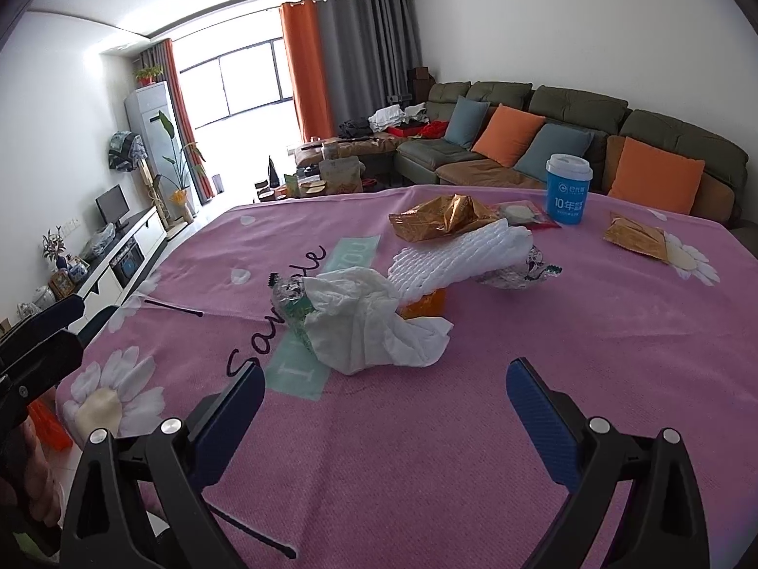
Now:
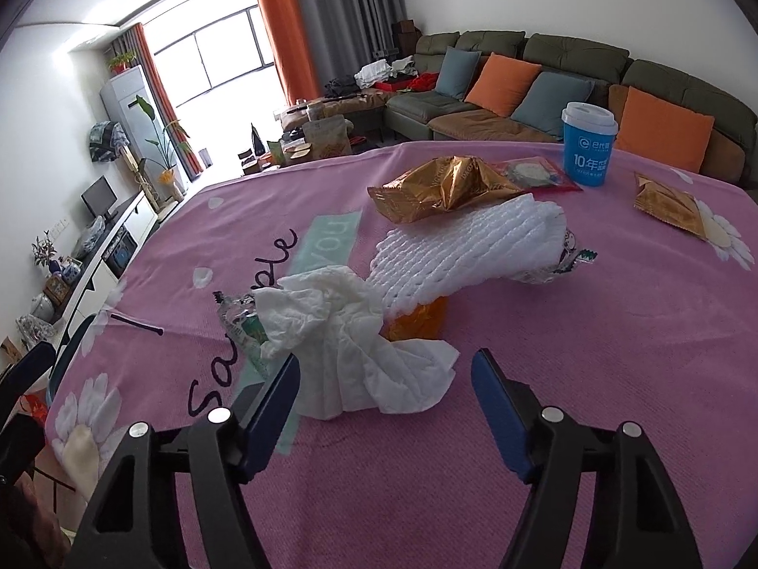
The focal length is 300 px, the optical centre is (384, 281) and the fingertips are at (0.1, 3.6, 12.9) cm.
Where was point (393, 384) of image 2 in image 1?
[404, 346]
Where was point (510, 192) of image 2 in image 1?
[493, 220]
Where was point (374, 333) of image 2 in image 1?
[391, 311]
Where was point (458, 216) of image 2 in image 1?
[455, 237]
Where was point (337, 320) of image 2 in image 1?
[365, 300]
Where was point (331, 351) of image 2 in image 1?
[360, 321]
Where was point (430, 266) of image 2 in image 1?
[433, 266]
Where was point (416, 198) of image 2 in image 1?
[427, 221]
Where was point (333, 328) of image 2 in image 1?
[362, 305]
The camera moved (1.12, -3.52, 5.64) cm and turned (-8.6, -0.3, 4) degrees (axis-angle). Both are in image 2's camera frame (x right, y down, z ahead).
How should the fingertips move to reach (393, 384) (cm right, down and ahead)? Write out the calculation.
Same point in image 1: (404, 346)
Lens distortion: small
With the camera's turn undone = (404, 346) rotated by (8.6, 0.3, -4) degrees = (408, 298)
Disparity in y = 298 - 384 = -86 px
Pixels from centre = 298 - 281 = 17 px
Depth = (focal length × move down - pixels from centre × move ahead) / disparity = (300 × (-3.52) - 17 × 5.64) / (-86) = (-1056 - 95.88) / (-86) = -1151.88 / (-86) = 13.4 cm
Right of the camera ≈ 0.4 cm
Down from the camera ≈ 4.8 cm
Offset = (right, down, depth) - fingertips = (0.4, 4.8, 13.4) - (0.1, 3.6, 12.9) = (0.3, 1.2, 0.5) cm
Would the fingertips close on that exact spot? maybe
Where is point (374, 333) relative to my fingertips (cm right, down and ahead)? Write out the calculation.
Same point in image 1: (391, 311)
Lens distortion: small
With the camera's turn undone = (391, 311) rotated by (8.6, 0.3, -4) degrees = (393, 265)
Disparity in y = 265 - 333 = -68 px
Pixels from centre = 265 - 281 = -16 px
Depth = (focal length × move down - pixels from centre × move ahead) / disparity = (300 × (-3.52) - (-16) × 5.64) / (-68) = (-1056 - (-90.24)) / (-68) = -965.76 / (-68) = 14.2 cm
Right of the camera = (x - centre x) × depth / focal length = (374 - 384) × 14.2 / 300 = -0.5 cm
Down from the camera = (y - centre y) × depth / focal length = (333 - 281) × 14.2 / 300 = 2.5 cm
Offset = (right, down, depth) - fingertips = (-0.5, 2.5, 14.2) - (0.1, 3.6, 12.9) = (-0.6, -1.1, 1.3) cm
Would the fingertips close on that exact spot? no
